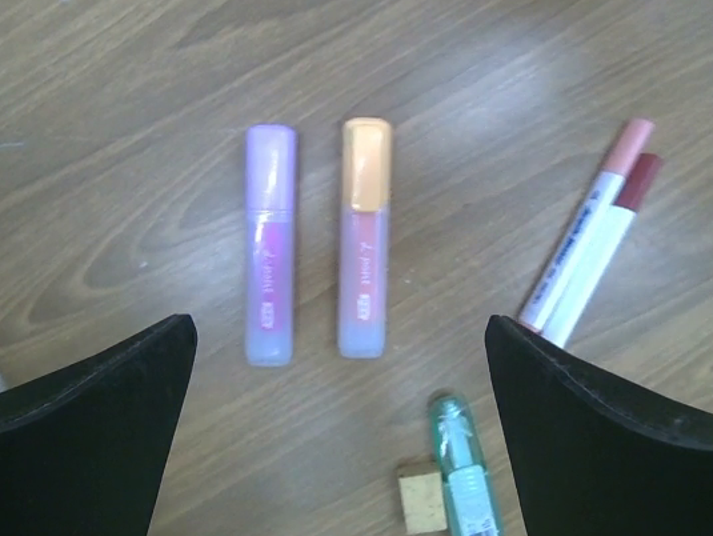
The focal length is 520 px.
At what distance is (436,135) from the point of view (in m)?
0.264

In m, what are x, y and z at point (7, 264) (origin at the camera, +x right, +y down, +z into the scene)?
(-0.180, -0.002, 0.268)

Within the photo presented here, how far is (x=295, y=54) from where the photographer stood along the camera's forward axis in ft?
0.847

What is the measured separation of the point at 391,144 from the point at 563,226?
100mm

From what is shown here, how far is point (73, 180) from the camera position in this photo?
26.4cm

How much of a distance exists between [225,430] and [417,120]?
191 millimetres

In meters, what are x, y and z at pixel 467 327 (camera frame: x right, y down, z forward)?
(0.058, 0.031, 0.275)

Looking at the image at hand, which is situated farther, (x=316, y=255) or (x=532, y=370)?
(x=316, y=255)

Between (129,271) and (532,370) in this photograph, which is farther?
(129,271)

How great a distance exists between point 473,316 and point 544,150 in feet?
0.306

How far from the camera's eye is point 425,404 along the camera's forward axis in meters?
0.280

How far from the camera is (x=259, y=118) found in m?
0.261

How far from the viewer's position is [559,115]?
26.4 cm

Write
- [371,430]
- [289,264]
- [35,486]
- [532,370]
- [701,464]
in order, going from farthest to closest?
[371,430]
[289,264]
[532,370]
[35,486]
[701,464]

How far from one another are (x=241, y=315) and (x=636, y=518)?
22.5 centimetres

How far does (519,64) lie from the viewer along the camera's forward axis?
260mm

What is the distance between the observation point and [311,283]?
0.891 feet

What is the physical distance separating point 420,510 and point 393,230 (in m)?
0.147

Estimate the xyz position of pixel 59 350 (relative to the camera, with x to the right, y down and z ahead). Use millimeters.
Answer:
(-156, 43, 274)

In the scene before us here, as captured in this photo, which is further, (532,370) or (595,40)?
(595,40)

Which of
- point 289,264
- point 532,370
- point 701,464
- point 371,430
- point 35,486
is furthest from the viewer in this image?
point 371,430

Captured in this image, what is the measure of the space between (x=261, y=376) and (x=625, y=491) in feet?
0.734

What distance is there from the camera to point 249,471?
28.3 cm
